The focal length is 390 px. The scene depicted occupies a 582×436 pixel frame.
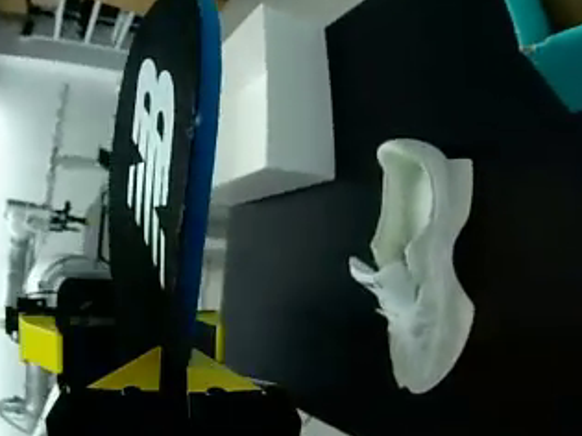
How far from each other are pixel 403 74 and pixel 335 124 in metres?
0.163

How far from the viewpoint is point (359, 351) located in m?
0.563

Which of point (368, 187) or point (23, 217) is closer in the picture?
point (368, 187)

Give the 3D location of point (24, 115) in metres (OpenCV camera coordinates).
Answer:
(-3.241, -1.317, 3.929)

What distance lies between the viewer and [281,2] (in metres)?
2.307

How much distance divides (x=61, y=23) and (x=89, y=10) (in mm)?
489

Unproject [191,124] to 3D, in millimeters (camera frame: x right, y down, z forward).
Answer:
(-23, -22, 90)

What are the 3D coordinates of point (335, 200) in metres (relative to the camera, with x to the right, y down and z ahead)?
(0.075, -0.029, 0.655)

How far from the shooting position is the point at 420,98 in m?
0.519

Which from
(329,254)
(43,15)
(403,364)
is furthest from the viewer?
(43,15)

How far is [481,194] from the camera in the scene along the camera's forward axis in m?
0.434

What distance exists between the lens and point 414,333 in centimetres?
39.1

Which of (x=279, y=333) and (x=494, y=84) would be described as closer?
(x=494, y=84)

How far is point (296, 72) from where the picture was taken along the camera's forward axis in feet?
2.077

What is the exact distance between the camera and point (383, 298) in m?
0.386

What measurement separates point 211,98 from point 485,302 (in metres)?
0.427

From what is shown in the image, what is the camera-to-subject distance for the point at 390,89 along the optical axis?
1.853ft

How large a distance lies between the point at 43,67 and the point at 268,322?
502.0 centimetres

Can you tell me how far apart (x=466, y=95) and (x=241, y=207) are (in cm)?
59.9

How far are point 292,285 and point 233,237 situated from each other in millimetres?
273

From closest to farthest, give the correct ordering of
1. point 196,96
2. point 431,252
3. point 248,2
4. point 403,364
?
point 196,96, point 431,252, point 403,364, point 248,2

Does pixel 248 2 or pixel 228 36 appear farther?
pixel 228 36

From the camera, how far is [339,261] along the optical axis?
632 millimetres
